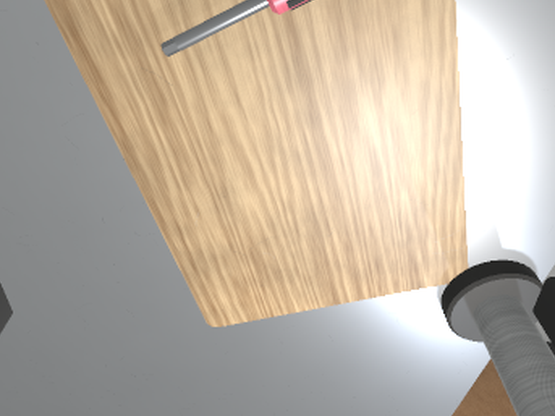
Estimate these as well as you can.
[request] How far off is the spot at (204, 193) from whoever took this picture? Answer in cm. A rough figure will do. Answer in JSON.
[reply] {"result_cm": 38}
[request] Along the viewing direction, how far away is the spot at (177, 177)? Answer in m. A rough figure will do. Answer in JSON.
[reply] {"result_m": 0.37}
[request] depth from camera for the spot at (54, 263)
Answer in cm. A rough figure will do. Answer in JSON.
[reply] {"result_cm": 42}
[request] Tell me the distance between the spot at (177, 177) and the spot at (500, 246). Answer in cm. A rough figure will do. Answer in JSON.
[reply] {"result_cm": 28}
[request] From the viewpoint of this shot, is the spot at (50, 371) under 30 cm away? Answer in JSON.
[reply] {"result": false}
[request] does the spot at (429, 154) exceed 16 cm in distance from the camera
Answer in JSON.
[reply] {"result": true}
